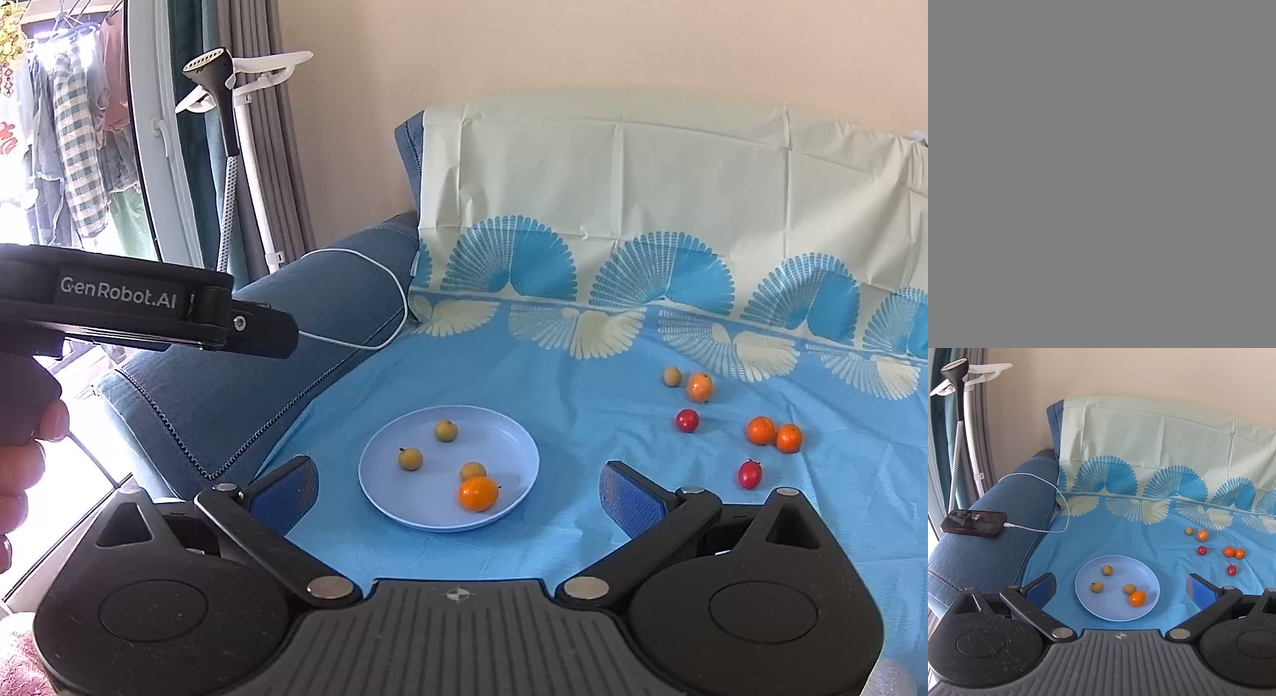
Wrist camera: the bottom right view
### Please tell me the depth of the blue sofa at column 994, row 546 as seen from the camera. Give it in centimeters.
34.1

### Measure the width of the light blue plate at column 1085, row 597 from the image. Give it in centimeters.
19.5

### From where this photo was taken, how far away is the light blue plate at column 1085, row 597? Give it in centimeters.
42.0

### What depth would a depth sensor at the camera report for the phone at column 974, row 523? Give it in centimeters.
34.0

